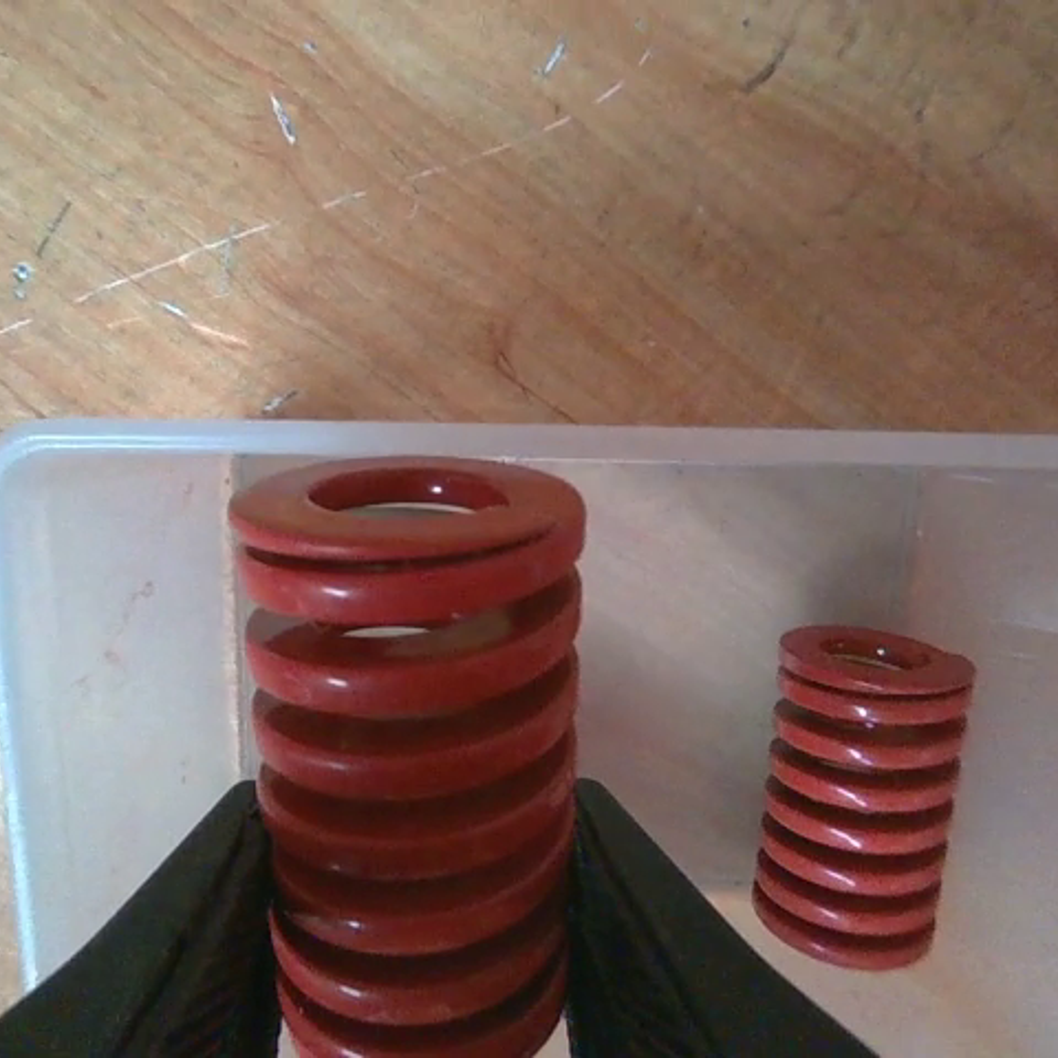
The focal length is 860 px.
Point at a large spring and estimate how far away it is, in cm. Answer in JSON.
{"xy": [411, 633], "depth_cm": 7.1}
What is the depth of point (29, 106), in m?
0.147
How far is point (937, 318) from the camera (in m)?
0.149
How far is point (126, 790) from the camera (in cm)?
17.3
